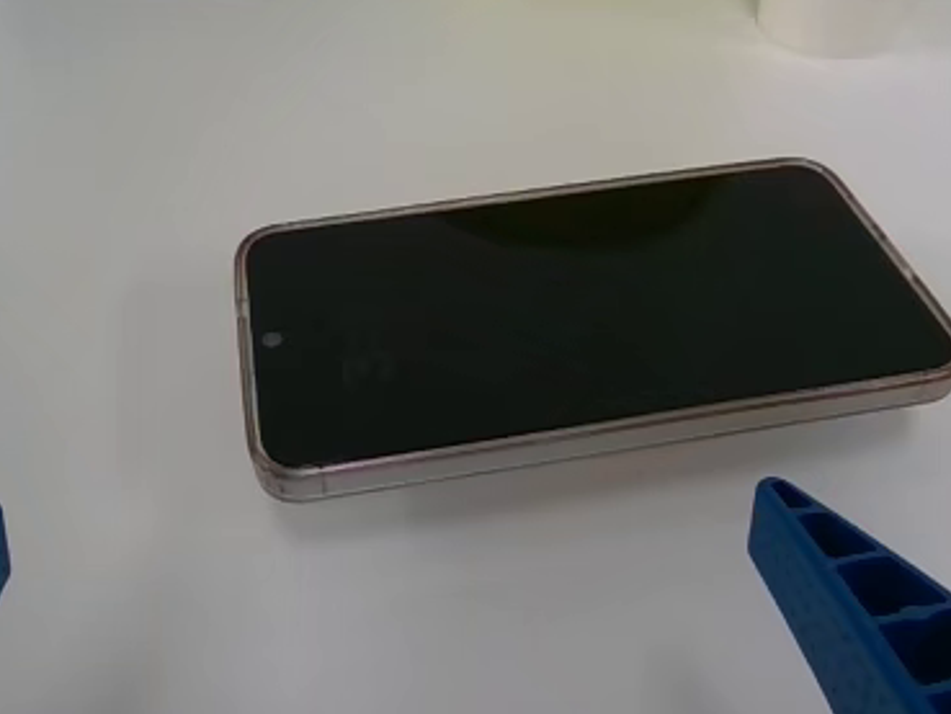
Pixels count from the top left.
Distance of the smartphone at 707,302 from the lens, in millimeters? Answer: 240 mm
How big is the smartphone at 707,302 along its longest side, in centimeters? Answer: 16.3 cm
